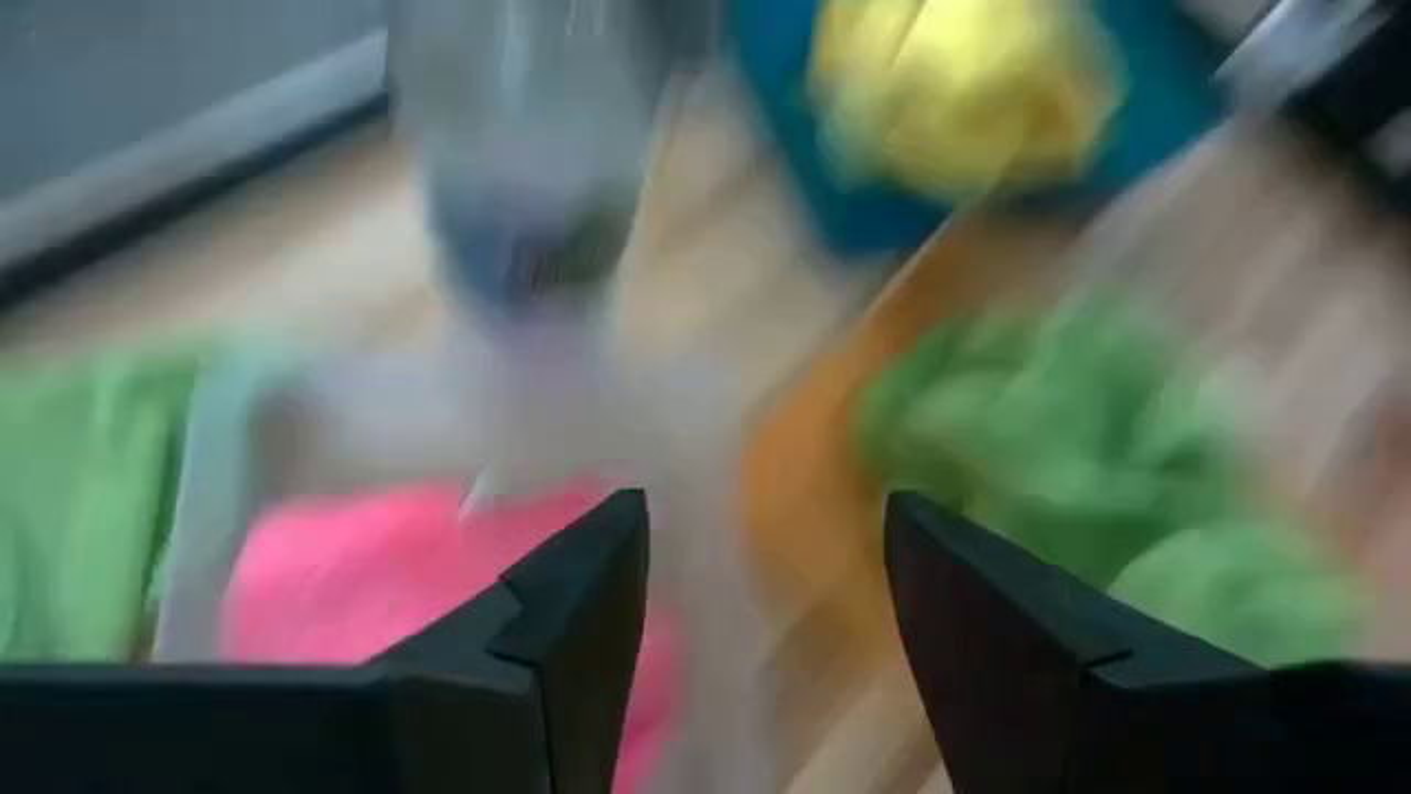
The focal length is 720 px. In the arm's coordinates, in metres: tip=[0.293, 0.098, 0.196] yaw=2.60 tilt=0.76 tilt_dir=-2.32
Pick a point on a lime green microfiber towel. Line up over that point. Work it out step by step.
Lime green microfiber towel: at (1041, 420)
Going straight down, the gripper lands at: (642, 638)
Error right in the image ≈ 0.164 m
Error up in the image ≈ 0.087 m
Image right, in the arm's axes = (cos(yaw), sin(yaw)) = (cos(2.60), sin(2.60)) = (-0.857, 0.516)
Image up, in the arm's axes = (-sin(yaw), cos(yaw)) = (-0.516, -0.857)
Move = error right × image right + error up × image up = 0.164 × (-0.857, 0.516) + 0.087 × (-0.516, -0.857) = (-0.185, 0.010) m
Goal = tip + move = (0.293, 0.098) + (-0.185, 0.010) = (0.108, 0.108) m
Length of the move = √((-0.185)² + 0.010²) = 0.185 m
Lined up before moving (within 0.02 m)? 0.185 ≥ 0.02, so no
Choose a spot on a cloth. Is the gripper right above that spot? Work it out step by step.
Cloth: at (364, 563)
Going straight down, the gripper lands at: (642, 638)
Error right in the image ≈ -0.106 m
Error up in the image ≈ 0.020 m
Image right, in the arm's axes = (cos(yaw), sin(yaw)) = (cos(2.60), sin(2.60)) = (-0.857, 0.516)
Image up, in the arm's axes = (-sin(yaw), cos(yaw)) = (-0.516, -0.857)
Move = error right × image right + error up × image up = -0.106 × (-0.857, 0.516) + 0.020 × (-0.516, -0.857) = (0.081, -0.072) m
Goal = tip + move = (0.293, 0.098) + (0.081, -0.072) = (0.374, 0.026) m
Length of the move = √(0.081² + (-0.072)²) = 0.108 m
Lined up (within 0.02 m)? 0.108 ≥ 0.02, so no
